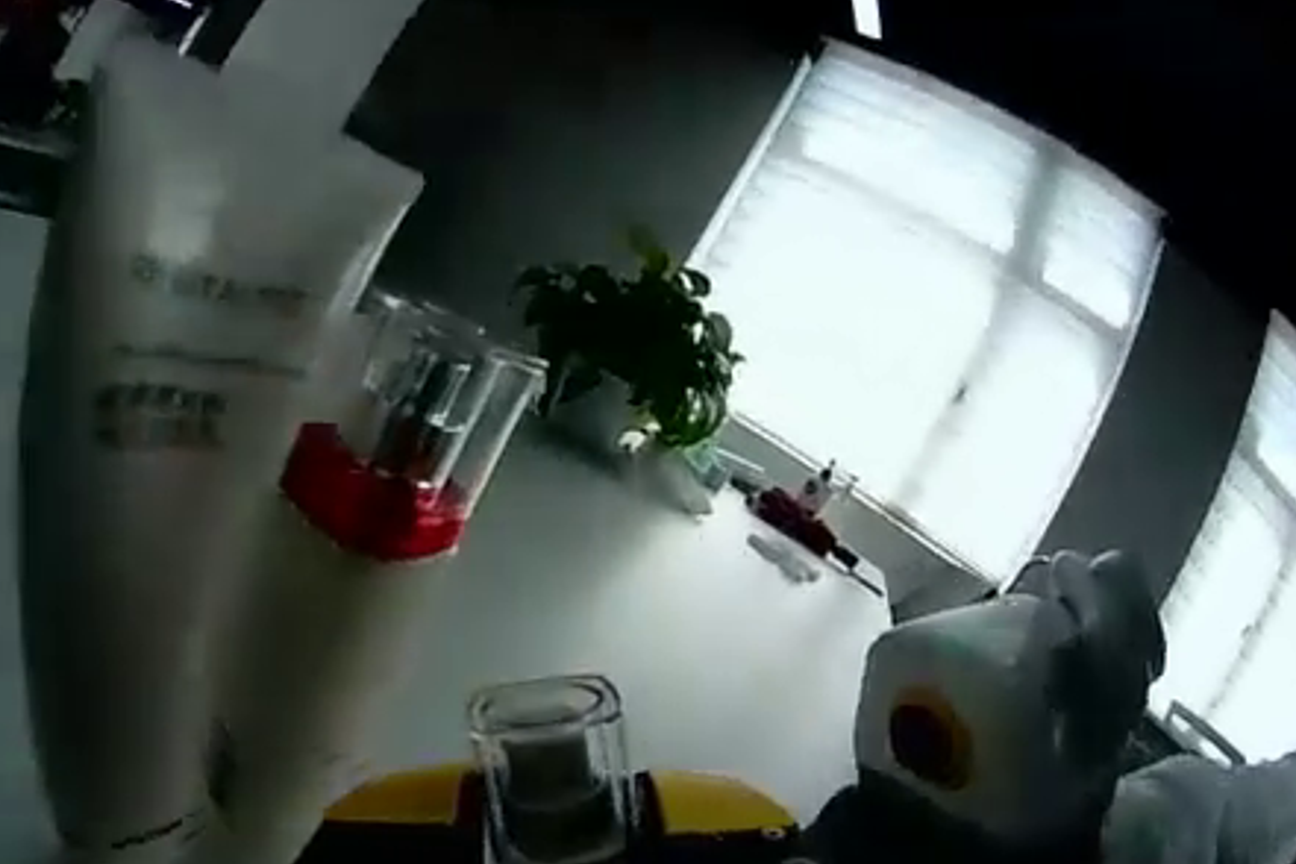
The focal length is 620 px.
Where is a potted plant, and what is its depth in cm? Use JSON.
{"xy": [633, 342], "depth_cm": 90.2}
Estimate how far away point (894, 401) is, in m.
2.128
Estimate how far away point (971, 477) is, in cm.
198.6
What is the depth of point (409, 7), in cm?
219.3
